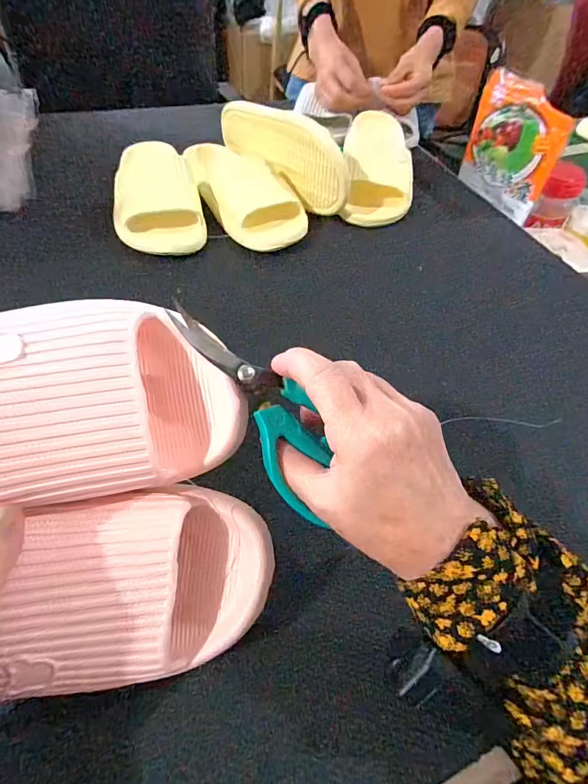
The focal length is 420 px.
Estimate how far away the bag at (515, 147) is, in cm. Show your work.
Edge pixels: (541, 85), (485, 199)
Physical size across the line of sight ≈ 18.8 cm
Size in pixels = √((541 - 485)² + (199 - 85)²) = 127 px
Depth = focal length · physical size / size in pixels = 420 · 18.8 / 127 = 62.2 cm
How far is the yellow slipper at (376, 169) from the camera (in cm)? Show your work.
Edge pixels: (381, 111), (375, 227)
Physical size across the line of sight ≈ 16.9 cm
Size in pixels = √((381 - 375)² + (227 - 111)²) = 116 px
Depth = focal length · physical size / size in pixels = 420 · 16.9 / 116 = 61.2 cm
